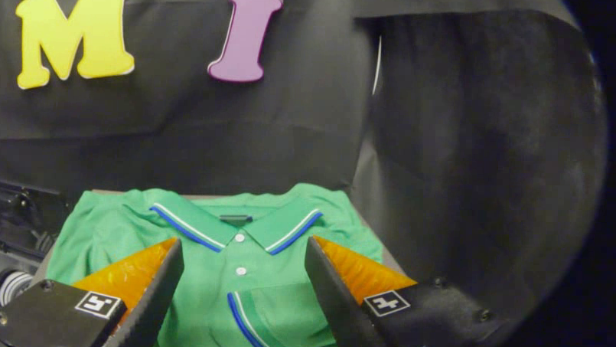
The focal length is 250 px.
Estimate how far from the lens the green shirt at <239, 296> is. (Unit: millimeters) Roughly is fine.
165 mm
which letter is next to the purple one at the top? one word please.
m
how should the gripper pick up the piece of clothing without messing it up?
pinch the fabric gently and lift slowly so it doesn't bunch up or snag.
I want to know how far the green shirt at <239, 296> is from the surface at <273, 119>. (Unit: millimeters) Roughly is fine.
537 mm
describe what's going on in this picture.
a green polo shirt with blue and white trim is laid out in front of a two-fingered gripper with orange pads. behind it is a dark backdrop, with a yellow letter and a purple letter near the top.
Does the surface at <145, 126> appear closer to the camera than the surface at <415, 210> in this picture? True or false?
true
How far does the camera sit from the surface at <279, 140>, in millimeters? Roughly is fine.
664 mm
